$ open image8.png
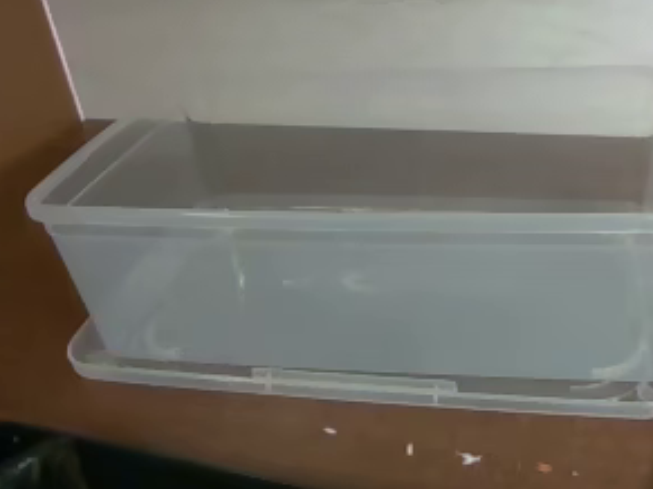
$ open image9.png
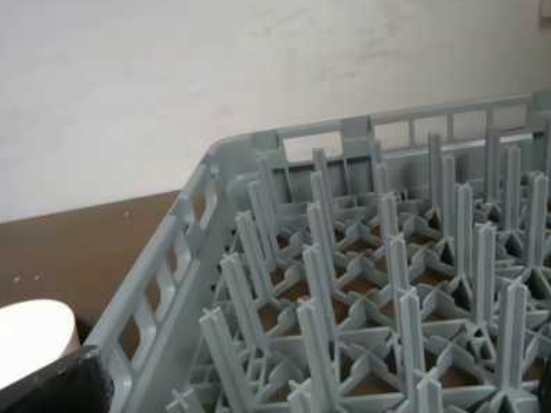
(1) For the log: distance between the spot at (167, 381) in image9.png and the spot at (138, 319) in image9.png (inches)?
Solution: 1.8 inches
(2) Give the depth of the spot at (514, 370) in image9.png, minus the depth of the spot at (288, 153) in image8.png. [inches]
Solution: -11.8 inches
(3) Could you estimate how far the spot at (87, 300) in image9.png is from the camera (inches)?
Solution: 18.2 inches
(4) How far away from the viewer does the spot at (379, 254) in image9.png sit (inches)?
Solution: 15.6 inches
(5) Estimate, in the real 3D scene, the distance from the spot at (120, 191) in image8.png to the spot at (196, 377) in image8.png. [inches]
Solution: 4.6 inches
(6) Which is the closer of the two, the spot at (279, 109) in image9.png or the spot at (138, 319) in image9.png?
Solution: the spot at (138, 319) in image9.png
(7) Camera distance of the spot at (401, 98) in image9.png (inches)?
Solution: 23.5 inches
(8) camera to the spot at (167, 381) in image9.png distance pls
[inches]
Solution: 11.4 inches
